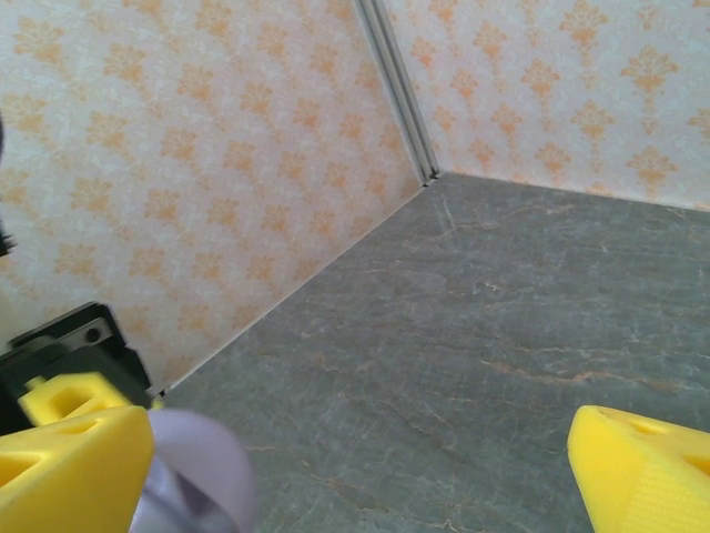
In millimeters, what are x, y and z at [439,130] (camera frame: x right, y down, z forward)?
(155, -255, 836)

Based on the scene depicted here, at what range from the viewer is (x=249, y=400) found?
0.57 meters

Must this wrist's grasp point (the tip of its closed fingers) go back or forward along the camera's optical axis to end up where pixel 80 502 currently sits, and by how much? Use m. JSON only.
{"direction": "back", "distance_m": 0.022}

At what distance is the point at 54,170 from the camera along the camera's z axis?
1.885 ft

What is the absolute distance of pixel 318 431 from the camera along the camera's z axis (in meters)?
0.48

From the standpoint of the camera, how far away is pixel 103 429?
7.8 cm

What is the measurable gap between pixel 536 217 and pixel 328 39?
1.491 feet

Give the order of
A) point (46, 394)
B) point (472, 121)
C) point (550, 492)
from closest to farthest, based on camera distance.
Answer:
point (46, 394), point (550, 492), point (472, 121)

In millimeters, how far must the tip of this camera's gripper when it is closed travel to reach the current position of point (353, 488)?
369

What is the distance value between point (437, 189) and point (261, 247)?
343 millimetres

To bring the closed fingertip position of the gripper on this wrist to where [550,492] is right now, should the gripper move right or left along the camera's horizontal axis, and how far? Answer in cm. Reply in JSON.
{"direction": "right", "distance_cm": 15.3}

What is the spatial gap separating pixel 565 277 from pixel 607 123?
22.0 centimetres

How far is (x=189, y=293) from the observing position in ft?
2.37

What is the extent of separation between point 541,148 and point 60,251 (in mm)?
726

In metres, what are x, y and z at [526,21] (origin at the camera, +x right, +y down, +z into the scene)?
(0.221, -0.319, 0.568)

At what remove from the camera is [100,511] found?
0.08 m

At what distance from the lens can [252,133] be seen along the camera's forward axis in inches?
27.92

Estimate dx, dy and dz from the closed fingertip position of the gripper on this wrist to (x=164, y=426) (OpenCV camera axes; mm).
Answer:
(-47, 4, 10)

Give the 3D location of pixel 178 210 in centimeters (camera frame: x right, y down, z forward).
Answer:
(-28.4, -8.2, 67.7)

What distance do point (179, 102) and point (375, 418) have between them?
0.52 m

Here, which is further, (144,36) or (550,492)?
(144,36)

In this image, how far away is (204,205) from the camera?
698 millimetres

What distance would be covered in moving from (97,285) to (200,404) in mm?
237

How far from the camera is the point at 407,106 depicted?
0.83 metres

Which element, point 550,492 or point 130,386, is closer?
point 130,386

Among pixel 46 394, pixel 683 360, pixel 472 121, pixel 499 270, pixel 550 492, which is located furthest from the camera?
pixel 472 121
